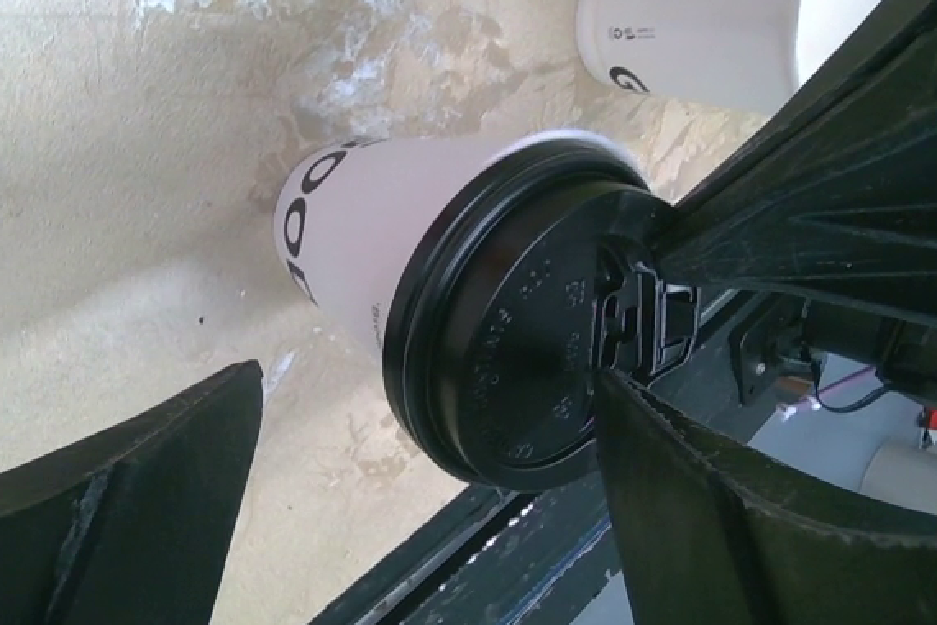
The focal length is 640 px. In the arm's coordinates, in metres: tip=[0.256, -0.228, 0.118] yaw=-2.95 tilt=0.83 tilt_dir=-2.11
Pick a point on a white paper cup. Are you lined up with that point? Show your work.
White paper cup: pixel (724, 12)
Spot straight below the gripper: (424, 376)
Gap right in the picture ≈ 0.148 m
Gap up in the picture ≈ 0.094 m
Picture right, in the arm's axes = (cos(yaw), sin(yaw)) = (cos(-2.95), sin(-2.95)) = (-0.982, -0.190)
Picture up, in the arm's axes = (-sin(yaw), cos(yaw)) = (0.190, -0.982)
Move = gap right × picture right + gap up × picture up = 0.148 × (-0.982, -0.190) + 0.094 × (0.190, -0.982) = (-0.127, -0.120) m
New position = tip + move = (0.256, -0.228) + (-0.127, -0.120) = (0.129, -0.348) m
Distance to move = √((-0.127)² + (-0.120)²) = 0.175 m
Lined up (within 0.02 m)? 0.175 ≥ 0.02, so no
